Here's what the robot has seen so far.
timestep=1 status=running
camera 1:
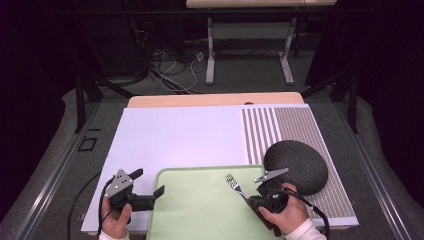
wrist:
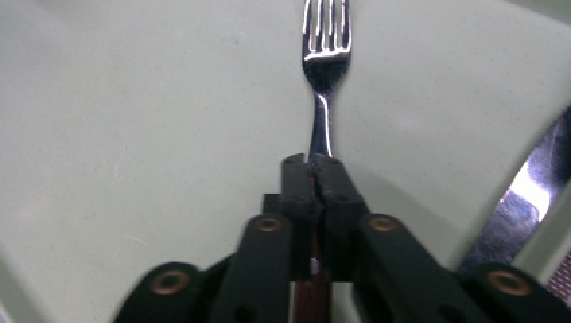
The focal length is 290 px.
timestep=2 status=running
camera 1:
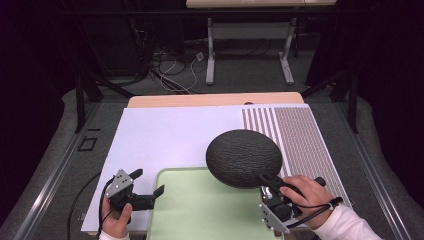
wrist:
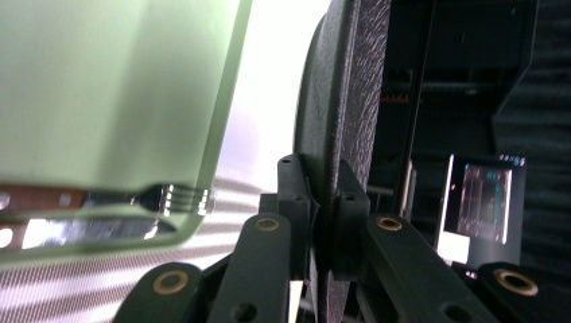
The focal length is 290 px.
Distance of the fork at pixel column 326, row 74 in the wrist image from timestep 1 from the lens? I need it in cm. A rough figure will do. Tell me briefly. Roughly 14 cm from the viewpoint.
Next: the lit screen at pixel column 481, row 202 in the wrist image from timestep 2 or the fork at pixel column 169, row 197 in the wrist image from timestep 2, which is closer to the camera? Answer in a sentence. It looks like the fork is nearer.
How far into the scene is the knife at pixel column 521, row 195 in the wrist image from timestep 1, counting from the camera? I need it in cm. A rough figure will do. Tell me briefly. About 11 cm.
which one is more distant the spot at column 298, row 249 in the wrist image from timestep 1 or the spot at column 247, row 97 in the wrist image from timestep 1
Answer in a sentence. The farther one is the spot at column 247, row 97 in the wrist image from timestep 1.
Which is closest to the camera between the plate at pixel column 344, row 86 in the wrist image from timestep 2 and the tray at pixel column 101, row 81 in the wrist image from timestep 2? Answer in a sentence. The plate is nearer the lens.
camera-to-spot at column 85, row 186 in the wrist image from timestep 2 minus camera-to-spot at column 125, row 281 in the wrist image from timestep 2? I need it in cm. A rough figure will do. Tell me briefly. Approximately -3 cm.
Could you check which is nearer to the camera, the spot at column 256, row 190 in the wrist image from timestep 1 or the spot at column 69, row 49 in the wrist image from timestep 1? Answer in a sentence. The spot at column 256, row 190 in the wrist image from timestep 1 is closest.
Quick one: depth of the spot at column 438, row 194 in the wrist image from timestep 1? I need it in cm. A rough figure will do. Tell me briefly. Roughly 12 cm from the viewpoint.
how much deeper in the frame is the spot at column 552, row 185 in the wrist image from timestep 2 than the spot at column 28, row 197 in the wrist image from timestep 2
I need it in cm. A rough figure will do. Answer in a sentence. The spot at column 552, row 185 in the wrist image from timestep 2 sits 154 cm further back.
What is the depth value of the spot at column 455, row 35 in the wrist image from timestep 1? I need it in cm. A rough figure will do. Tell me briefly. Around 13 cm.
